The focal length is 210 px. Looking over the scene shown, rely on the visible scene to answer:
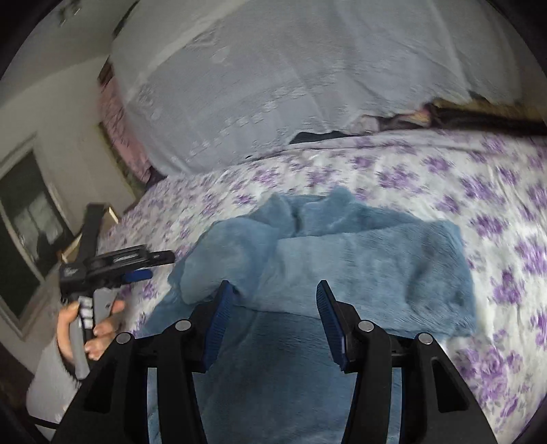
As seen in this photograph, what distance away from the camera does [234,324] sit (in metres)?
0.20

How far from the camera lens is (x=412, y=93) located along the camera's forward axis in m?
0.37

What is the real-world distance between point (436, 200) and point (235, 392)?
0.35m

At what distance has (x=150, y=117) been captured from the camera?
804 mm

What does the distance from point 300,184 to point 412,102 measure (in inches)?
15.31

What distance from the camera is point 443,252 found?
149 mm

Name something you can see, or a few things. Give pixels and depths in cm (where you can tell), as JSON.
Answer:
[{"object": "dark window", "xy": [24, 222]}, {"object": "small blue fleece jacket", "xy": [341, 260], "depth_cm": 20.3}, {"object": "floral bedspread", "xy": [444, 178], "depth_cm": 26.5}]

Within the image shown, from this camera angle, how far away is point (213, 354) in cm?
7.6

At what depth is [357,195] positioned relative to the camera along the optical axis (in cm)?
33.9

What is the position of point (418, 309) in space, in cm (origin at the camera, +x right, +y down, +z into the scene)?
(11.0, 5.9, 12.7)

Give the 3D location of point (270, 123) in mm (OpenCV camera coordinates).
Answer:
(-17, -379, 660)

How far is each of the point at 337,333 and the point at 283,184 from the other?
1.417 ft

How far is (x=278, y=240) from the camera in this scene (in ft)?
0.85

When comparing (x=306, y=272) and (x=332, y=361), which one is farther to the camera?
(x=306, y=272)

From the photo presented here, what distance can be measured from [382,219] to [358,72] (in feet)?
1.50

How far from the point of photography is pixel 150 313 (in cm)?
26.6

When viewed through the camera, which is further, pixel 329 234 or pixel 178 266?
pixel 178 266

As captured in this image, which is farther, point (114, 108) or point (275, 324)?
point (114, 108)
